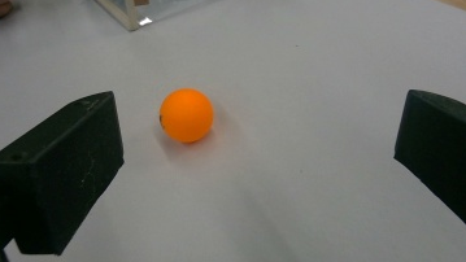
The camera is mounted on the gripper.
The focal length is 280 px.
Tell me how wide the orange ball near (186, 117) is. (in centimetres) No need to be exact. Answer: 4 centimetres
